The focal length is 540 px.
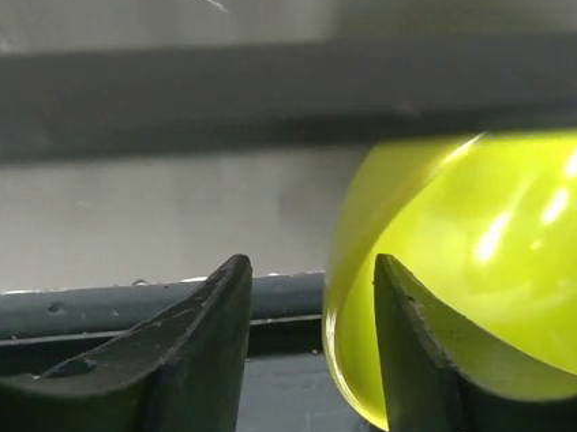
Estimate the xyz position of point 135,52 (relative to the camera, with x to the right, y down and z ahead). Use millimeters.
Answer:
(-38, -41, 135)

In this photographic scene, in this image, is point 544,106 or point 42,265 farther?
point 42,265

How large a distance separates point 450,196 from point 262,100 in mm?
60

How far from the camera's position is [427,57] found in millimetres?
140

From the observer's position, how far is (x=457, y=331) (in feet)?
0.298

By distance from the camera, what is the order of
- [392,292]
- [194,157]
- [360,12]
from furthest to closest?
[194,157] > [360,12] > [392,292]

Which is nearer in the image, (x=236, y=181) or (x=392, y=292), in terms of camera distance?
(x=392, y=292)

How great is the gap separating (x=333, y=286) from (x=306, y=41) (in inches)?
2.59

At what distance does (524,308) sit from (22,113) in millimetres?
147

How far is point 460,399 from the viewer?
6.1 cm

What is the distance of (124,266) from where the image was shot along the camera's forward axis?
0.175m

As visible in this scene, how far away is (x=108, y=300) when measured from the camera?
0.658ft

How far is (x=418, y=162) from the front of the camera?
0.097 metres

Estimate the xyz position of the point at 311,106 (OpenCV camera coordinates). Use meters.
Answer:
(0.006, -0.030, 0.145)

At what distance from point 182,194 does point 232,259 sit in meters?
0.033

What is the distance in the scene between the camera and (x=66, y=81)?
0.129 meters

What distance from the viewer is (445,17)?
0.136 metres

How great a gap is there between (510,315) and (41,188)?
0.143 meters

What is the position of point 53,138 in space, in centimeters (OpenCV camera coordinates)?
(-5.6, -1.9, 13.0)

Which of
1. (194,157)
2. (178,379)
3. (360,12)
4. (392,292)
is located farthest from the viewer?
(194,157)

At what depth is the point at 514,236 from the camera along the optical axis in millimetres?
156

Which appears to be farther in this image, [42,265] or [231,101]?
[42,265]
